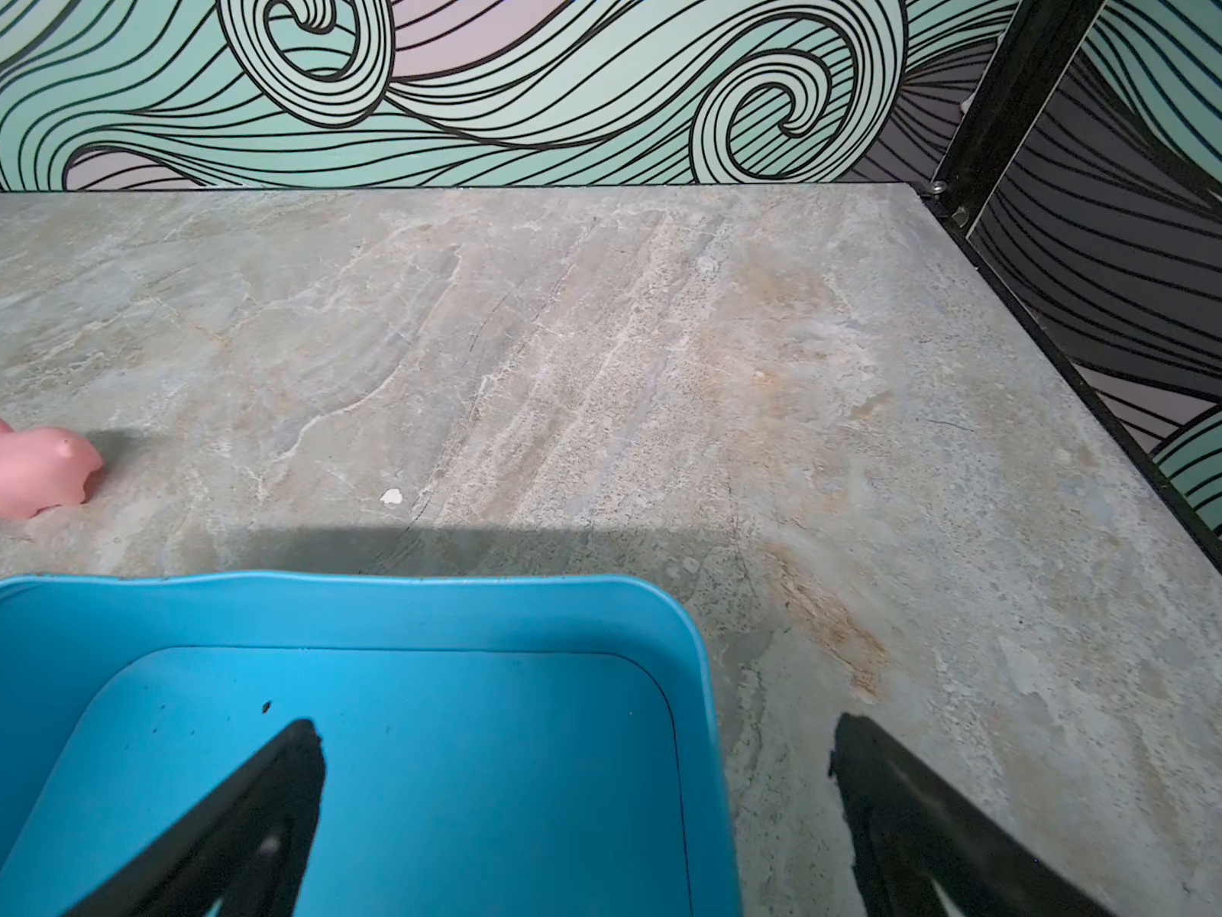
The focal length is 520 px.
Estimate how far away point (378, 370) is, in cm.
25.7
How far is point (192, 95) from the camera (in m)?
0.371
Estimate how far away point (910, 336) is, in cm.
26.8
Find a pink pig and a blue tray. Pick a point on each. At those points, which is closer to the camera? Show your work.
Pink pig: at (23, 473), depth ≈ 19.3 cm
Blue tray: at (298, 611), depth ≈ 14.4 cm
Comparison: 14.4 < 19.3
Closer to the camera: blue tray
